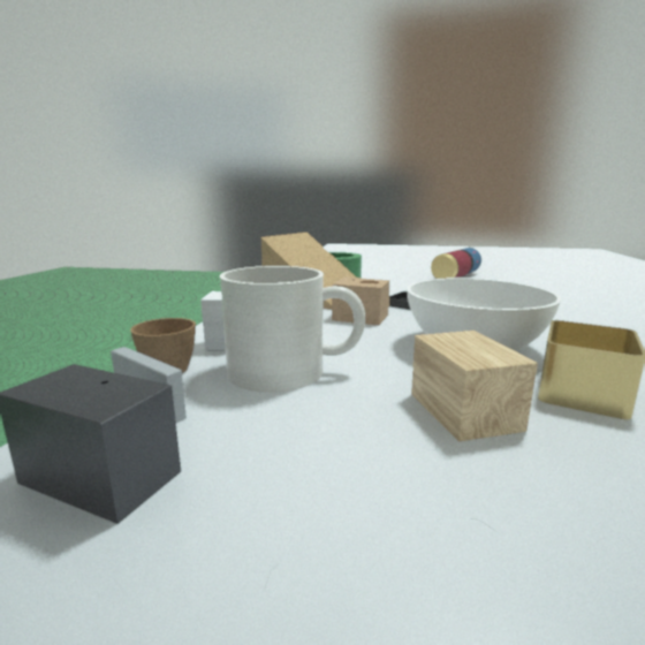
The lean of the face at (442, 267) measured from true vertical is 0°.
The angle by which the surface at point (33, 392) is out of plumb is 90°.
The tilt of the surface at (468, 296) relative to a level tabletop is 69°.
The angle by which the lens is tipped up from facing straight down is 73°.
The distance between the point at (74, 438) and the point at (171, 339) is 159 mm.
